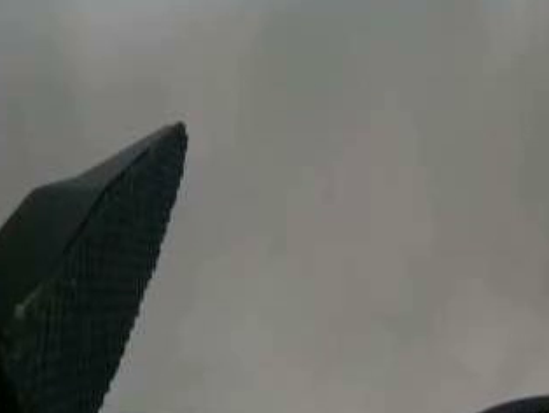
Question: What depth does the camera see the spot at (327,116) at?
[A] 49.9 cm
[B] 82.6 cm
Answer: [A]

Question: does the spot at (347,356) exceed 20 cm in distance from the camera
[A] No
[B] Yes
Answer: [B]

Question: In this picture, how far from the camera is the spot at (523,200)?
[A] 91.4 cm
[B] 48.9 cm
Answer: [B]

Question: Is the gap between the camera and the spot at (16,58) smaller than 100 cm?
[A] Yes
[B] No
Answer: [A]

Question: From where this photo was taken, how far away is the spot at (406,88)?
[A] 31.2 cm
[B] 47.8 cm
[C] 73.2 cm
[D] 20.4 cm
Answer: [B]

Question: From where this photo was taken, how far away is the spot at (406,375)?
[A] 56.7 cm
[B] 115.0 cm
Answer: [A]

